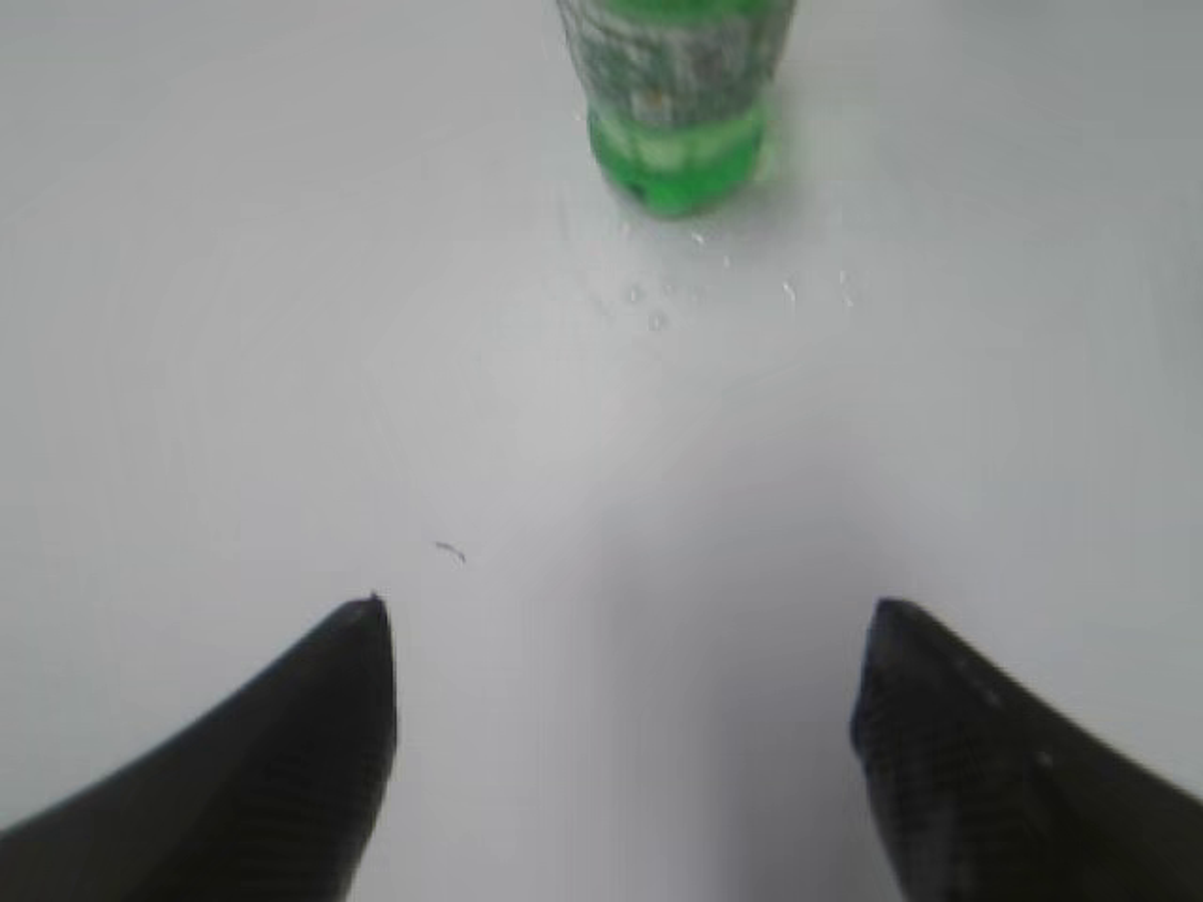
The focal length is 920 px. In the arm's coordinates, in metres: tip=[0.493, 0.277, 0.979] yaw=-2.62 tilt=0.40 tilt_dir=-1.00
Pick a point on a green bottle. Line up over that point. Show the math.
Green bottle: pixel (673, 74)
Going straight down, the gripper lands at: (625, 538)
Error right in the picture ~ 0.011 m
Error up in the picture ~ 0.128 m
Picture right, in the arm's axes = (cos(yaw), sin(yaw)) = (cos(-2.62), sin(-2.62)) = (-0.867, -0.498)
Picture up, in the arm's axes = (-sin(yaw), cos(yaw)) = (0.498, -0.867)
Move = error right * picture right + error up * picture up = 0.011 * (-0.867, -0.498) + 0.128 * (0.498, -0.867) = (0.054, -0.116) m
Target = tip + move = (0.493, 0.277) + (0.054, -0.116) = (0.547, 0.161) m
Distance to move = sqrt(0.054**2 + (-0.116)**2) = 0.128 m
Lined up before the move (within 0.02 m)? 0.128 >= 0.02, so no
